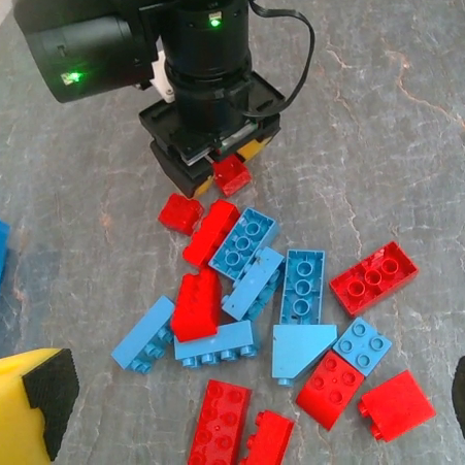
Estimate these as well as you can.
### Which of the red two-by-two brick located at x=218, y=436 or the red lego located at x=383, y=273 would come nearer the other if slid leftward in the camera's view?
The red lego.

### Suppose the red two-by-two brick located at x=218, y=436 stays put and the red lego located at x=383, y=273 gets nudged toward it. Seen from the camera, does the red lego located at x=383, y=273 slide right or left?
Left.

